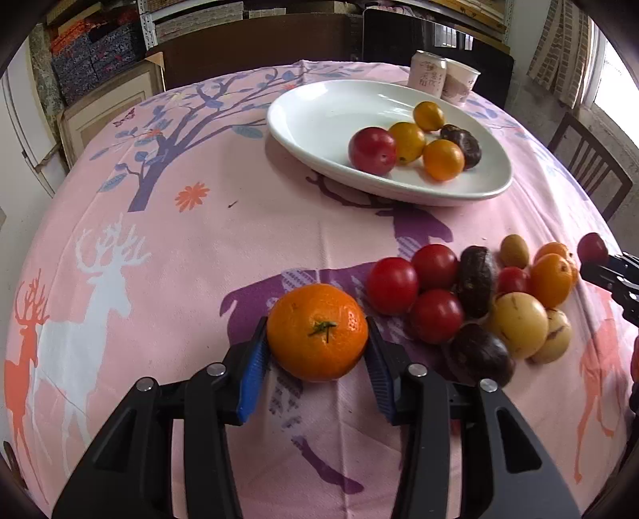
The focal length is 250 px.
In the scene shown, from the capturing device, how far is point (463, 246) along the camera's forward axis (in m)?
0.160

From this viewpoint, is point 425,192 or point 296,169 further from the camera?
point 296,169

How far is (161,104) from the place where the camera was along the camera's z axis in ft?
1.069

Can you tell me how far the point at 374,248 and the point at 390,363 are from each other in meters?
0.089

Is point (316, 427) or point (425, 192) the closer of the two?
point (316, 427)

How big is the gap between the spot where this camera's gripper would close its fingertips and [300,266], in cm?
3.9

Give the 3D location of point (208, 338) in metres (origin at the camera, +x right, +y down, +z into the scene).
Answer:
(-0.061, 0.043, 0.126)

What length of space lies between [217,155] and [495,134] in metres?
0.406

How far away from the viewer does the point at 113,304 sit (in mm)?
131

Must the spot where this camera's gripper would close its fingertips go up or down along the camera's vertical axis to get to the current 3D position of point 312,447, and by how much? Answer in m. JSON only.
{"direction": "down", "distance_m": 0.056}

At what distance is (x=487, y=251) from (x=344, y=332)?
0.313 feet

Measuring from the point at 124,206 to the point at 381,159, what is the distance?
0.773 feet

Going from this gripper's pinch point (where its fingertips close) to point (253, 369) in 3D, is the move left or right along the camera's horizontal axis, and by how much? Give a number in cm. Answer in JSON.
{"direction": "left", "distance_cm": 2.3}

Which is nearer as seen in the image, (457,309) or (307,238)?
(457,309)

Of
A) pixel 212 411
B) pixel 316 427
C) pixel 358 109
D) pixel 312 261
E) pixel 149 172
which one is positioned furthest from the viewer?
pixel 358 109

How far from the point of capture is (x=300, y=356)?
93mm

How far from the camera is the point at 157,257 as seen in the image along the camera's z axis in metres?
0.153

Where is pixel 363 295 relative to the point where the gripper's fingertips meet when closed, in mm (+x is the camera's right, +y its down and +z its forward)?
(28, -16, 11)

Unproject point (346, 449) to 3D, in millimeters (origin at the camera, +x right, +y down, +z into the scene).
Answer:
(15, 93, 96)

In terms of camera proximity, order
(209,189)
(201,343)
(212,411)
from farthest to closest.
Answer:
(209,189) → (201,343) → (212,411)

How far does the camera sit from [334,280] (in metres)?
0.146

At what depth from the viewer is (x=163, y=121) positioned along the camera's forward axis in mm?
282

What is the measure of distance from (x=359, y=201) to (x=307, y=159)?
0.166 feet

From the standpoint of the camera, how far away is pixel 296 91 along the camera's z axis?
238 mm

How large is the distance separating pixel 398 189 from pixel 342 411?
0.426 feet

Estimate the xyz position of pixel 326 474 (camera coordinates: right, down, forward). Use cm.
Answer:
(0.5, 10.5, 8.8)

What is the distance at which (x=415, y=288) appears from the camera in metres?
0.122
